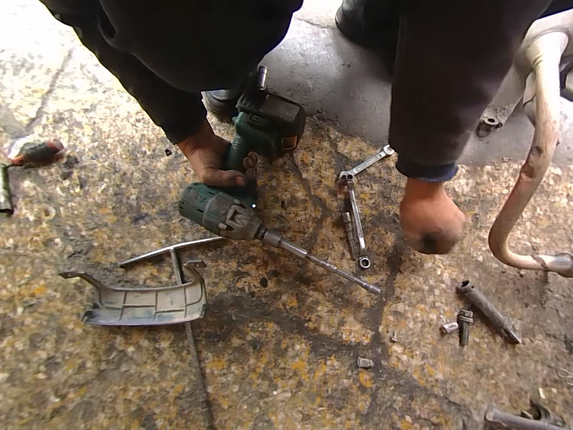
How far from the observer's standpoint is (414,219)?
33.0cm

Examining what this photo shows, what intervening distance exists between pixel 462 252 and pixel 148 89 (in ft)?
1.833

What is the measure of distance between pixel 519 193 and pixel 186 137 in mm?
474

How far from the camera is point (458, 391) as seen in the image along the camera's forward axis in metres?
0.383

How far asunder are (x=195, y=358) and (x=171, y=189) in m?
0.295

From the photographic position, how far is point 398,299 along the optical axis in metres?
0.412

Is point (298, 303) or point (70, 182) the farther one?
point (70, 182)

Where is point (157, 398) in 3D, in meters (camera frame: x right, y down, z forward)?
(-0.205, 0.292, 0.387)

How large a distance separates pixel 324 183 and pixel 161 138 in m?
0.332

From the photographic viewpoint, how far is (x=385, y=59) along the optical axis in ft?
1.460

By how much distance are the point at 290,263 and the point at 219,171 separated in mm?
195

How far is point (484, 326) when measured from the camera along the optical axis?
40.0 centimetres

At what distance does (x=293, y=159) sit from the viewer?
1.531 feet

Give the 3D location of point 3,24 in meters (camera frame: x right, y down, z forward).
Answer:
(-0.650, -0.438, 0.560)

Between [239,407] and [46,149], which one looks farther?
[46,149]

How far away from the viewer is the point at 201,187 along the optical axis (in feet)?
1.178

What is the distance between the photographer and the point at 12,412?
385 mm

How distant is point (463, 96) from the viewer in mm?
229

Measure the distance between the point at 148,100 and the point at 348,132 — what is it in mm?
342

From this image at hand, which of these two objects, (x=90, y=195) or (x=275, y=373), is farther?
(x=90, y=195)

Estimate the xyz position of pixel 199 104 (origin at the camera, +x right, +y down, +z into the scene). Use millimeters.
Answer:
(-134, -172, 377)
